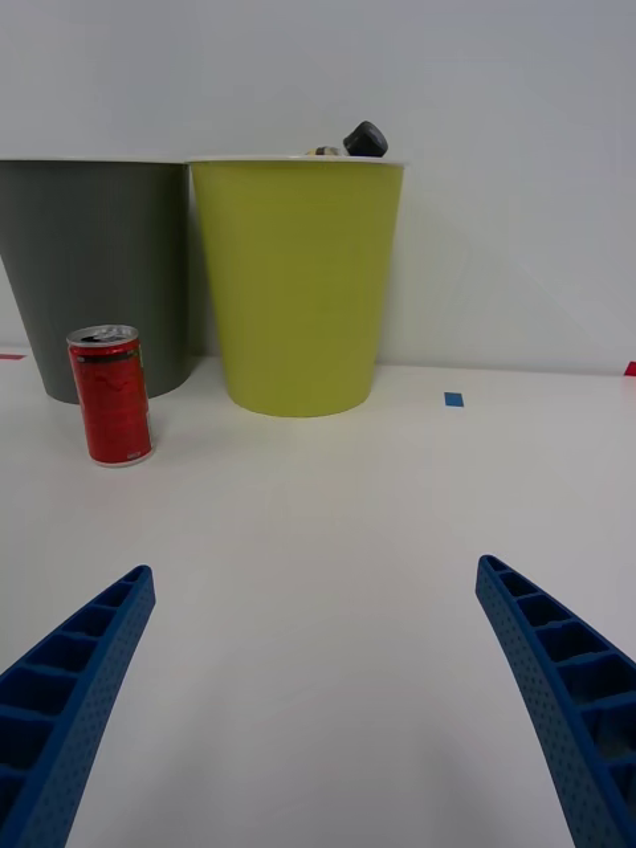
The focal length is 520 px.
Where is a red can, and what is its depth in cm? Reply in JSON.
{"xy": [106, 369], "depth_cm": 38.6}
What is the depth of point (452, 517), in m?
0.369
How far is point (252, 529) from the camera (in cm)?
35.5
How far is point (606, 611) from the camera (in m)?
0.291
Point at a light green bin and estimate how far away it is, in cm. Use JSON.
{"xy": [298, 274], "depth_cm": 44.5}
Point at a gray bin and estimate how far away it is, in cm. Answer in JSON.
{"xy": [65, 245], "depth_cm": 45.4}
